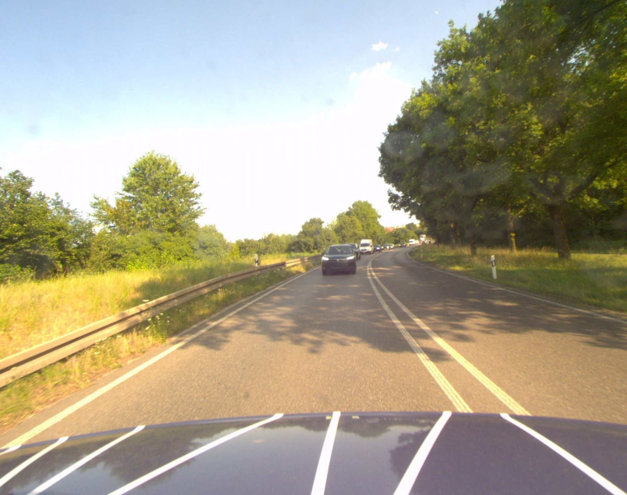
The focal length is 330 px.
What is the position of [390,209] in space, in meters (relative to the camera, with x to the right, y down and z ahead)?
(7.06, -3.41, 28.84)

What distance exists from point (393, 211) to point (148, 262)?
19703 mm

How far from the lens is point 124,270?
72.2 feet

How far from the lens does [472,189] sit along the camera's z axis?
77.9ft

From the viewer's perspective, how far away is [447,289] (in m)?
11.0

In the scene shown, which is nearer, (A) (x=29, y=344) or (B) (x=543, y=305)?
(A) (x=29, y=344)

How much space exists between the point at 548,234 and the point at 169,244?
40.9m

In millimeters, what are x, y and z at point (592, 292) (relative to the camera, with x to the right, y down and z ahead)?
(8342, 1346, 9103)

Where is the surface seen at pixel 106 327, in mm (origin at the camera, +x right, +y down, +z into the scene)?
(-3936, 1544, 6610)

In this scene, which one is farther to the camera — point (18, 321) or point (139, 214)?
point (139, 214)

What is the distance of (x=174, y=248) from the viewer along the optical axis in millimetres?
24578

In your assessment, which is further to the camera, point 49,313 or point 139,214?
point 139,214

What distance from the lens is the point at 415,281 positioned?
13785 millimetres

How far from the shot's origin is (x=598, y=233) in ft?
101

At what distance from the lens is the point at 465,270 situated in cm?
1803

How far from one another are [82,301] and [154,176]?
21.0m

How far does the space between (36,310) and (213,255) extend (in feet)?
68.7

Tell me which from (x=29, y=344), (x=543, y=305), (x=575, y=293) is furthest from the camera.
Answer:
(x=575, y=293)

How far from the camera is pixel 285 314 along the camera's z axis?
827 centimetres

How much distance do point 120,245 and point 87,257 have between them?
1.96 m

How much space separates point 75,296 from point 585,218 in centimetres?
3916

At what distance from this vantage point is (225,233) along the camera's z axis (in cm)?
3120

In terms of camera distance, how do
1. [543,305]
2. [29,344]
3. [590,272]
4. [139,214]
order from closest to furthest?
[29,344] → [543,305] → [590,272] → [139,214]
